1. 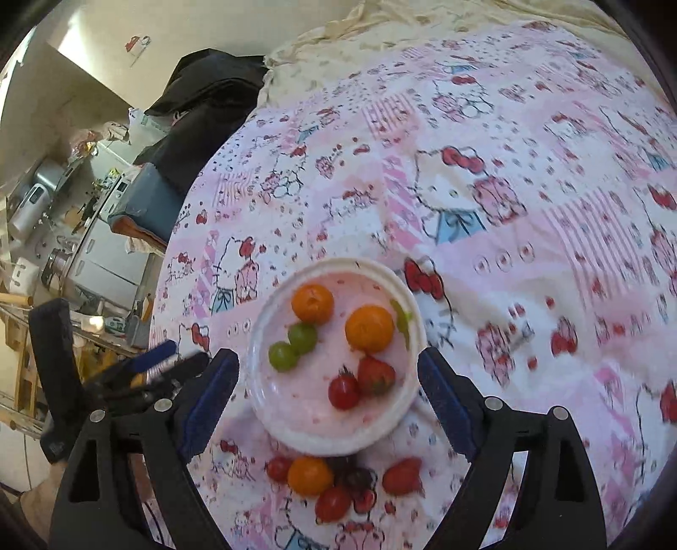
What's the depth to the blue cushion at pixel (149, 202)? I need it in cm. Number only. 47.3
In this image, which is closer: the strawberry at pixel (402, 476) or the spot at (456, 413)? spot at (456, 413)
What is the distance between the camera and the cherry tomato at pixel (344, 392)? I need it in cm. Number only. 21.0
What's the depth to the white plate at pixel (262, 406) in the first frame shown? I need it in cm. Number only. 24.6
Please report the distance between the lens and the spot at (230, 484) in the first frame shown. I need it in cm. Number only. 22.7
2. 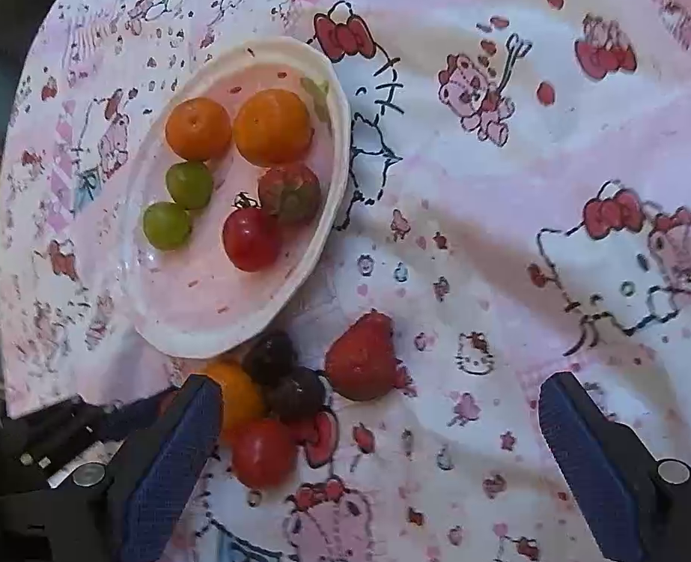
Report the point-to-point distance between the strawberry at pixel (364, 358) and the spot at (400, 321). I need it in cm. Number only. 2.4
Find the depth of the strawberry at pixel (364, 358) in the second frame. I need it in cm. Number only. 18.3
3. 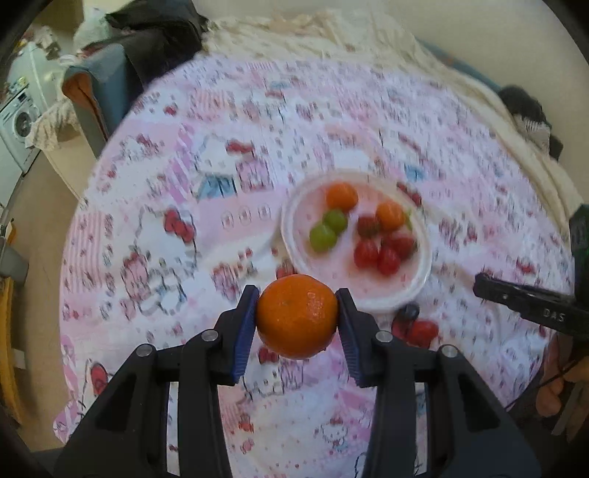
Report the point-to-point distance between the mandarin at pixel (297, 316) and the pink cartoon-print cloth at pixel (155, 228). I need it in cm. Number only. 21.1
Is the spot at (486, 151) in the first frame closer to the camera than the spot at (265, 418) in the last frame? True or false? False.
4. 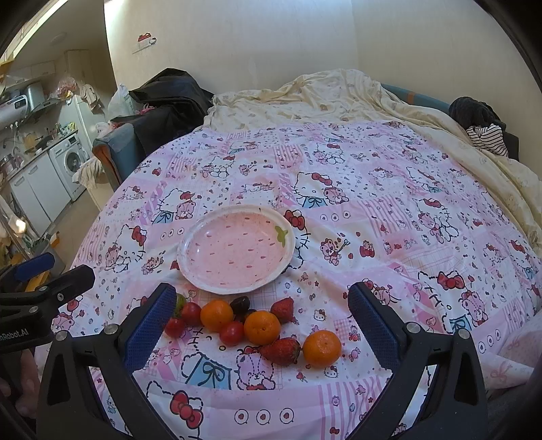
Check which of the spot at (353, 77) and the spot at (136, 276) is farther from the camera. spot at (353, 77)
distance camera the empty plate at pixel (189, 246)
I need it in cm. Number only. 35.4
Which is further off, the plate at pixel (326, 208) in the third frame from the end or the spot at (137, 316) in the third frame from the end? spot at (137, 316) in the third frame from the end
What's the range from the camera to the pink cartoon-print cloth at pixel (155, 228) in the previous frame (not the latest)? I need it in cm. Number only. 22.3
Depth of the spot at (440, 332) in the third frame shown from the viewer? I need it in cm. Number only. 21.6
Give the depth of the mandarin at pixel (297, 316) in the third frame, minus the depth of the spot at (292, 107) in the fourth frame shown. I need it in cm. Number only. -102.1
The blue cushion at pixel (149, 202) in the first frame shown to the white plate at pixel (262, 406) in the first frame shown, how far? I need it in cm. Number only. 51.2
